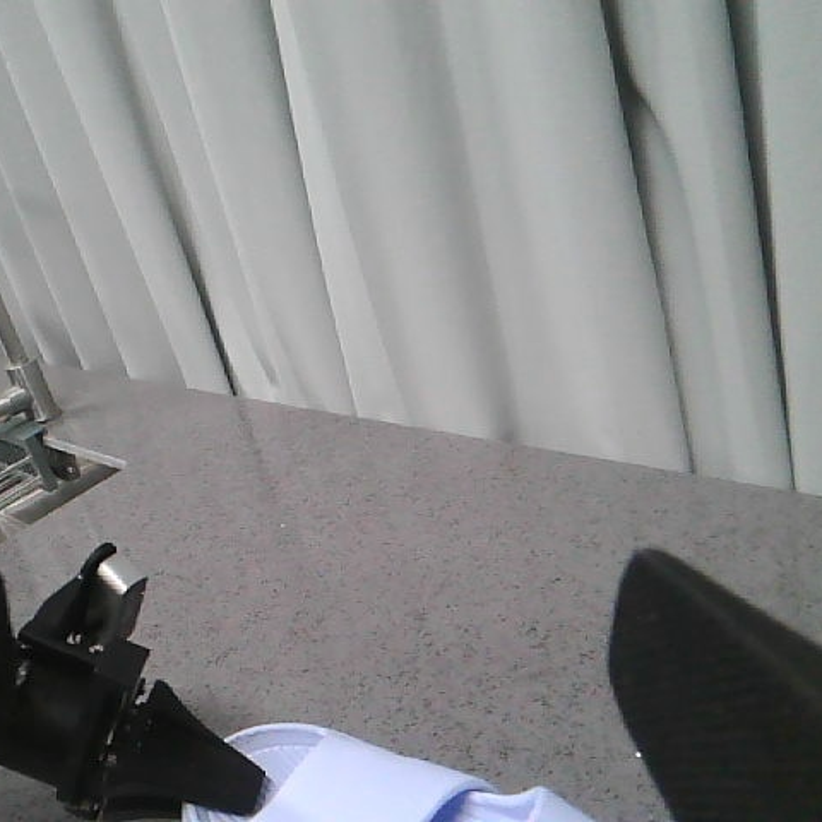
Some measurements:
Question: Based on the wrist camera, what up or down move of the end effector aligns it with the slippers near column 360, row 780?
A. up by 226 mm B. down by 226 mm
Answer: B

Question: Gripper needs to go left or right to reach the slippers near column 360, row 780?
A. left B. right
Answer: B

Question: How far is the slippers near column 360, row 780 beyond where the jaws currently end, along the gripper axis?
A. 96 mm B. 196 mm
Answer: B

